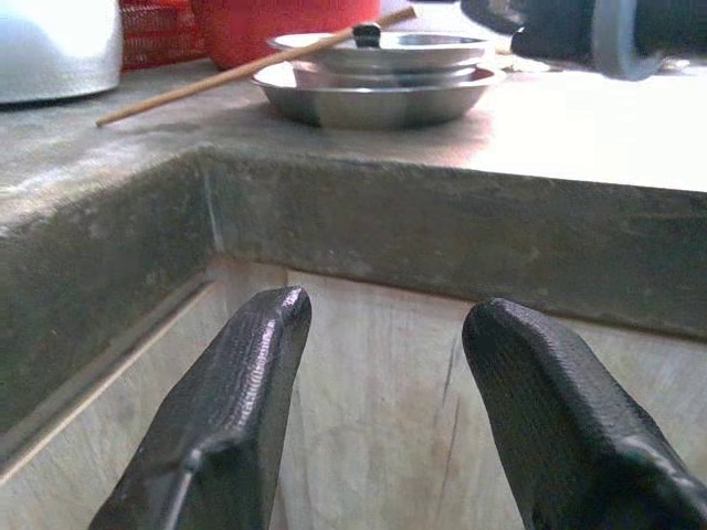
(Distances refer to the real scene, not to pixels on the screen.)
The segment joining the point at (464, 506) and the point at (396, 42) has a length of 15.6 in.
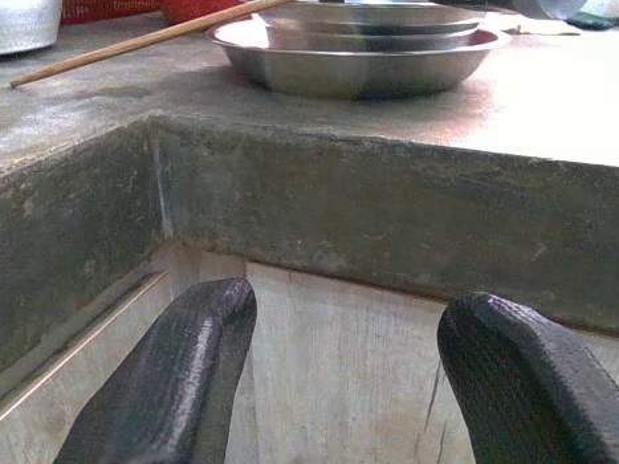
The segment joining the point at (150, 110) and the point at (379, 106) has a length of 4.7 in.
